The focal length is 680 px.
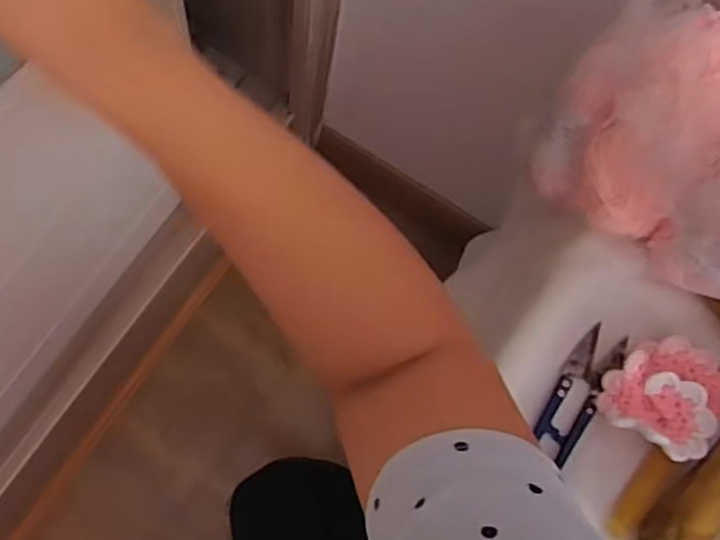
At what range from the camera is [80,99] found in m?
0.241

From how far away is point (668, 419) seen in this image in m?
0.419

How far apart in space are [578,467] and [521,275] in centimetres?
13.3

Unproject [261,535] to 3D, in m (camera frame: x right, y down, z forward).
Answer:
(-0.093, 0.247, 0.604)

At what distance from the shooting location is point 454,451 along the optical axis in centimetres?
26.5

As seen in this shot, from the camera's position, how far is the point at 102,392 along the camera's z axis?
808 mm

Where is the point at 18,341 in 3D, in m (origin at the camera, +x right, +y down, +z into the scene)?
(-0.289, 0.061, 0.533)

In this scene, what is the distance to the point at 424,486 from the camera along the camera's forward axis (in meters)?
0.256

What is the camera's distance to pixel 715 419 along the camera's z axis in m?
0.414

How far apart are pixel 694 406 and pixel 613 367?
4.7 centimetres

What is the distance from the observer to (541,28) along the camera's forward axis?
60.0 centimetres

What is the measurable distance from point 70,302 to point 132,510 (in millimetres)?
328

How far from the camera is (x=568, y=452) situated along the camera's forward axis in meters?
0.413

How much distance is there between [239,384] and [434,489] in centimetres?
57.2

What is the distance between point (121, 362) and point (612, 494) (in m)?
0.604

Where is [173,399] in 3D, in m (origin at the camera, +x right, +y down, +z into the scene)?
(-0.233, 0.162, 0.806)

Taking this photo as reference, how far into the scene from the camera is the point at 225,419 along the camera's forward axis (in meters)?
0.794

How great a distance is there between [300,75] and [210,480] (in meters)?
0.469
